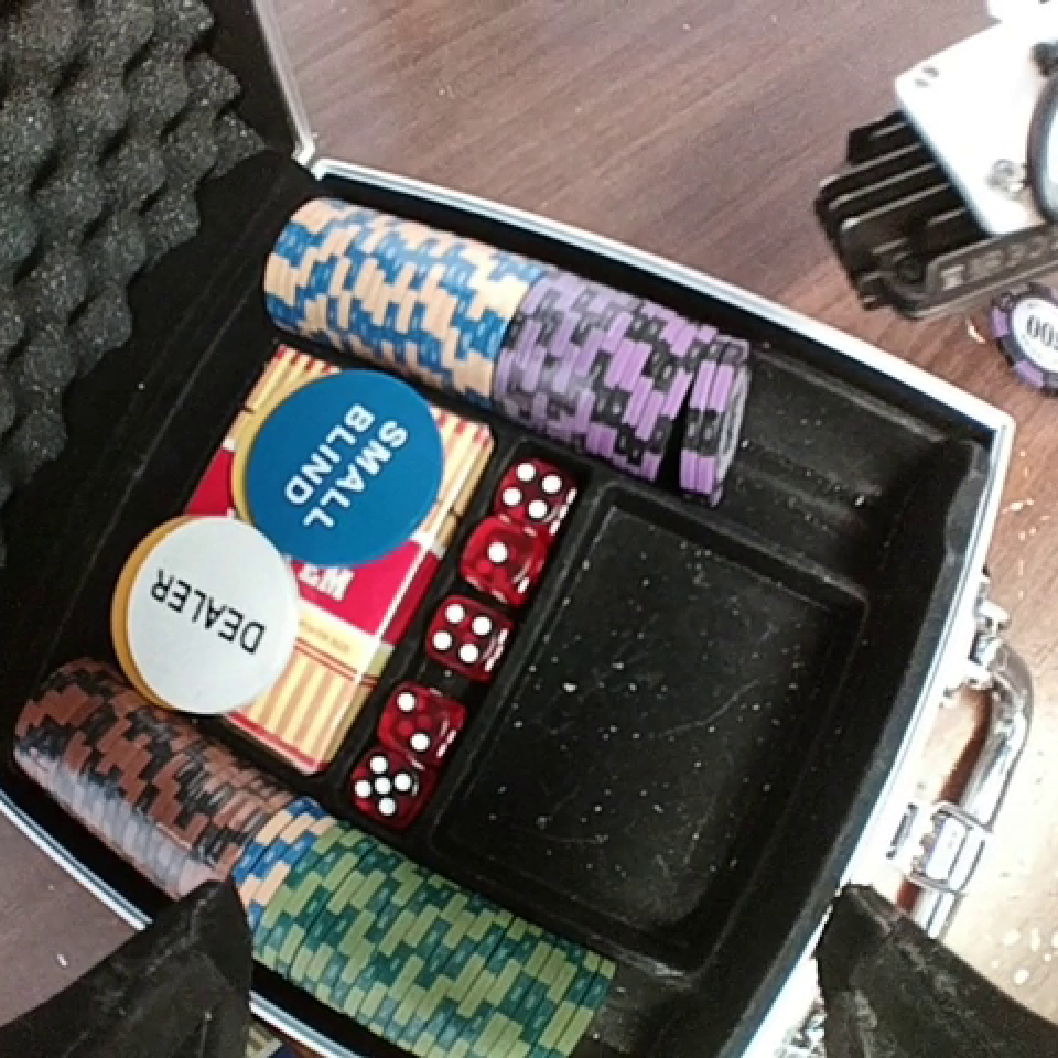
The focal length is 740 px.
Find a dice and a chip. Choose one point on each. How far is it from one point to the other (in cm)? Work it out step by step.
Dice: at (470, 633), depth: about 16.8 cm
Chip: at (1043, 336), depth: about 18.8 cm
Difference in the image plane: about 19.5 cm
Depth difference = 18.8 - 16.8 = 2.0 cm
Distance = sqrt(difference in the image plane^2 + depth difference^2) = sqrt(19.5^2 + 2.0^2) = 19.6 cm
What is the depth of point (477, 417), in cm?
18.1
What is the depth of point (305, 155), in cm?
18.4
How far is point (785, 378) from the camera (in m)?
0.17
